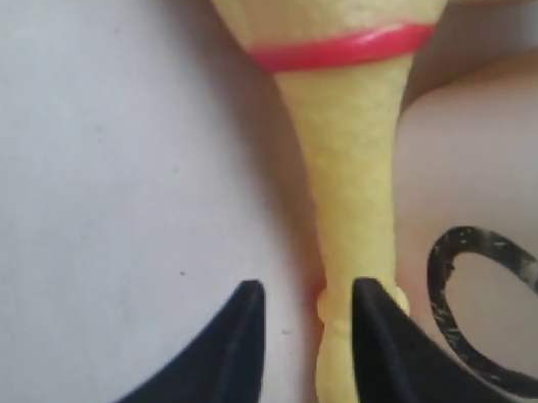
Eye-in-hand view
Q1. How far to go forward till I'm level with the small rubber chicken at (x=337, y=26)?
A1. 2.3 cm

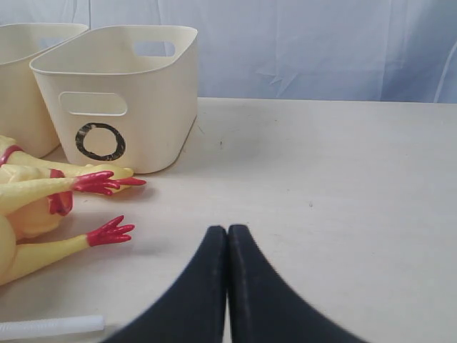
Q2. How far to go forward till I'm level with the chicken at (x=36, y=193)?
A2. 19.0 cm

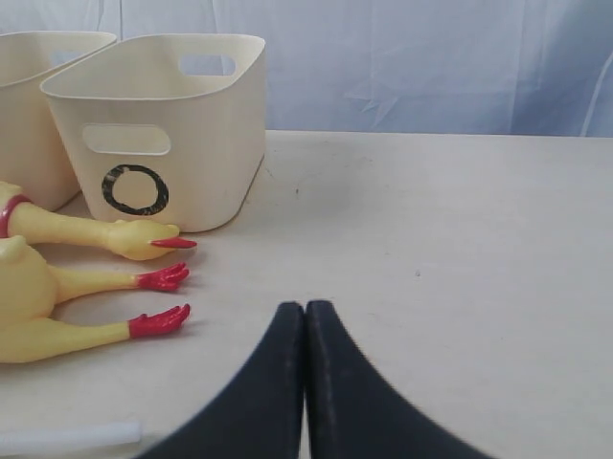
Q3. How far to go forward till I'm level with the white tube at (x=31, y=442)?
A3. 11.2 cm

